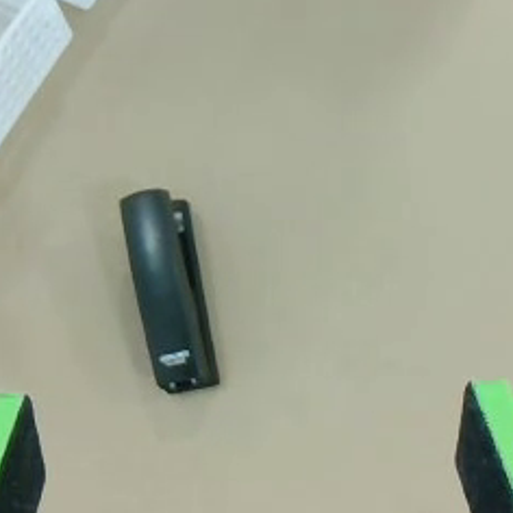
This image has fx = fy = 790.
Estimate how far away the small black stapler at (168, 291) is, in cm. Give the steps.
Real size: about 11.6 cm
Opposite edges: (151, 191), (186, 390)
Apparent size = sqrt((186 - 151)^2 + (390 - 191)^2) = 202 px
Distance = focal length * real size / apparent size = 790 * 11.6 / 202 = 45.4 cm
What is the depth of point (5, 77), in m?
0.513
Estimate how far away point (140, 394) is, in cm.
46.6
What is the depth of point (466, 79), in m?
0.492
